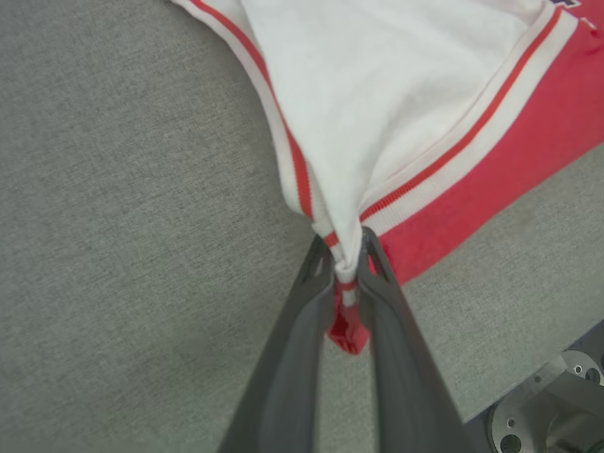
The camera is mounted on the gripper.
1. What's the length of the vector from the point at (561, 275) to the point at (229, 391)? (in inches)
7.5 in
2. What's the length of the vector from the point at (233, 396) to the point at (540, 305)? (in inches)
6.8 in
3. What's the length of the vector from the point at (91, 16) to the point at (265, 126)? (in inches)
3.8 in
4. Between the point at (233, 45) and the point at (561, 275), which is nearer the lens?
the point at (233, 45)
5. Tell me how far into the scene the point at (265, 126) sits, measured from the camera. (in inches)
5.7 in
